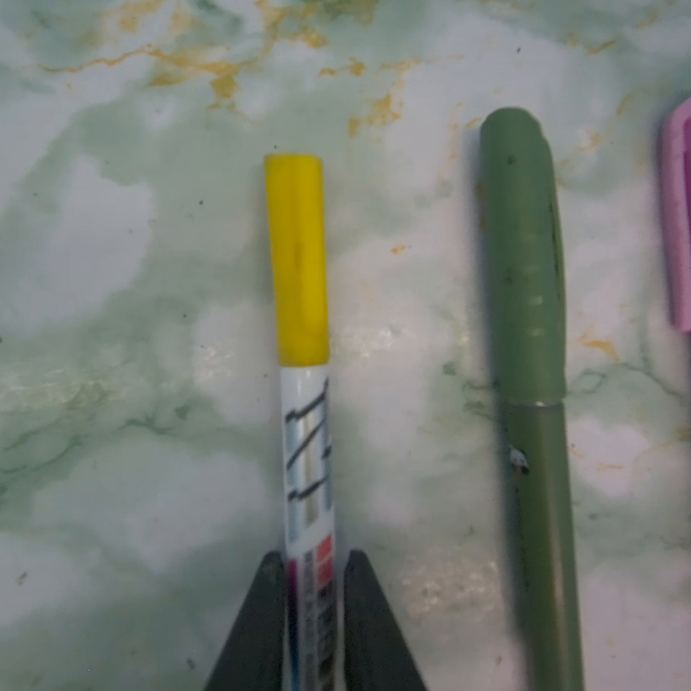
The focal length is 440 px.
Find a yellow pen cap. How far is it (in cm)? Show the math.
Position in the image: (295, 173)
Opposite edges: (271, 261), (325, 259)
Size in pixels = √((325 − 271)² + (261 − 259)²) = 54 px
Actual size ≈ 1.1 cm
Distance = focal length × actual size ÷ size in pixels = 440 × 1.1 ÷ 54 = 9.0 cm
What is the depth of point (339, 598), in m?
0.10
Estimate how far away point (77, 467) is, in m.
0.09
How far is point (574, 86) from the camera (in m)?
0.10
